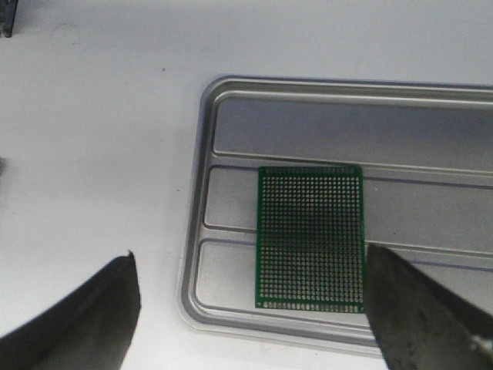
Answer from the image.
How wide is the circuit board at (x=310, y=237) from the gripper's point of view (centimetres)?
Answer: approx. 6.1 cm
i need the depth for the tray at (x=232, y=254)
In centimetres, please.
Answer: approx. 22.0 cm
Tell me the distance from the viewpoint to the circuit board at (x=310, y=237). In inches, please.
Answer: approx. 8.5 in
